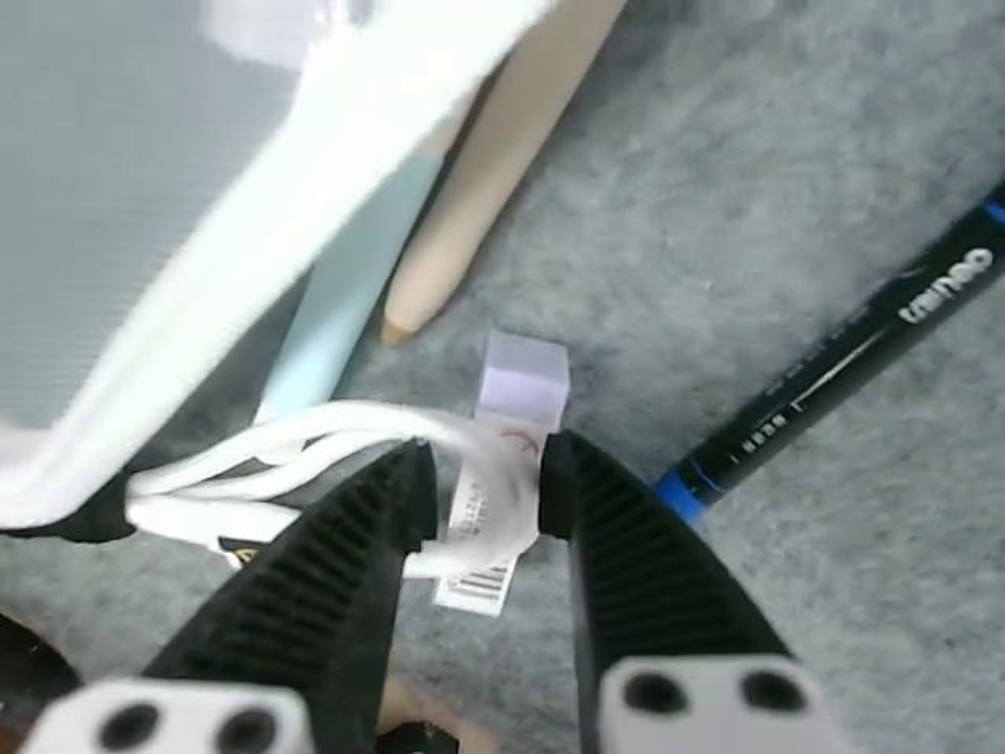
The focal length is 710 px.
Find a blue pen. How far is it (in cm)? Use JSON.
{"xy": [848, 338], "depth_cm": 12.6}
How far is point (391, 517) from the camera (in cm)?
11.3
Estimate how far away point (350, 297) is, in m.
0.127
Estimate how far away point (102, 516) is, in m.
0.151
